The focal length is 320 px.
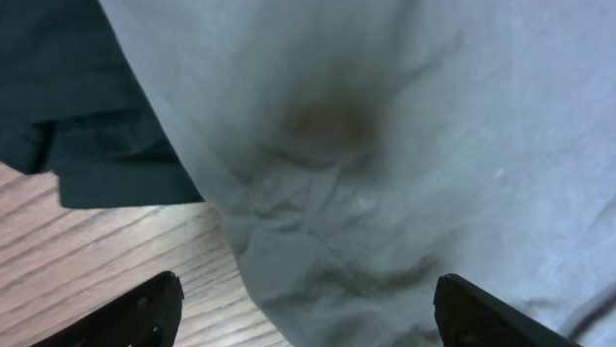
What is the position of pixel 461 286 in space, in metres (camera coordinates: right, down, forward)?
(0.039, 0.029, 0.081)

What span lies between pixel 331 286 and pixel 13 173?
153mm

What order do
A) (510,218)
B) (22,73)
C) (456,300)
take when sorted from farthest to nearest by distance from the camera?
(510,218)
(22,73)
(456,300)

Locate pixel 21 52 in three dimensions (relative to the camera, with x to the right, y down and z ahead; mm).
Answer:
(-103, -43, 114)

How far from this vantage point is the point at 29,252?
151mm

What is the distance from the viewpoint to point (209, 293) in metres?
0.170

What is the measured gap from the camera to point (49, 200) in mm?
148

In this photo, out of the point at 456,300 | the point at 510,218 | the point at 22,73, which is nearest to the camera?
the point at 456,300

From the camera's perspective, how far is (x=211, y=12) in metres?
0.106

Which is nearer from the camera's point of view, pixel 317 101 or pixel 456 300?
pixel 456 300

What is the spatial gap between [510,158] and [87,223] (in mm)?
197

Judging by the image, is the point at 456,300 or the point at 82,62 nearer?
the point at 456,300

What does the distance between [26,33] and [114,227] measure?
87mm

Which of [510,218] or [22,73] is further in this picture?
[510,218]

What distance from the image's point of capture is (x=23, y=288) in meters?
0.155

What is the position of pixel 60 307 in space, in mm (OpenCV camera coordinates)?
(-125, 67, 159)

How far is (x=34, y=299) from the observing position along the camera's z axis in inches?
6.16

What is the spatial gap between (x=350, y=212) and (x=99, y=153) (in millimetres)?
105

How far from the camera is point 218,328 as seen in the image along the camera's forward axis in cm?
17.5

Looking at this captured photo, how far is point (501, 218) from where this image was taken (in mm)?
147

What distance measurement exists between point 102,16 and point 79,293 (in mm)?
132

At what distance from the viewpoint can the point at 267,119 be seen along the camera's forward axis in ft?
0.392

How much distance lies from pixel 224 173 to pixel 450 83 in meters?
0.093
